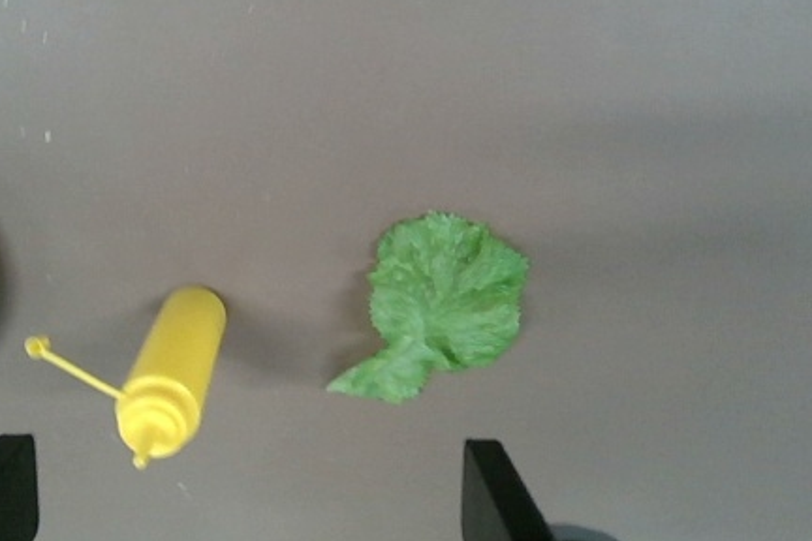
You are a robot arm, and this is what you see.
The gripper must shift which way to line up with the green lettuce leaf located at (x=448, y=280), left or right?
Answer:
right
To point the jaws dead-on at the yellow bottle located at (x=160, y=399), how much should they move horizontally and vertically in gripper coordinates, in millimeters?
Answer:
left: 66 mm, down: 80 mm
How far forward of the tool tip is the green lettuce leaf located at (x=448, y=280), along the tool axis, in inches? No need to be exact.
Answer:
14 in
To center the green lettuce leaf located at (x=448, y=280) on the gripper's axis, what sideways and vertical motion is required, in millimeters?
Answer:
right: 116 mm, down: 46 mm
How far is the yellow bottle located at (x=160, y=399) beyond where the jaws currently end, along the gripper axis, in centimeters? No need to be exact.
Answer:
22 cm
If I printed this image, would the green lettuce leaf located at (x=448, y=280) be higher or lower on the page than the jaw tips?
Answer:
higher
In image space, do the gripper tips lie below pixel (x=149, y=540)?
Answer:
no
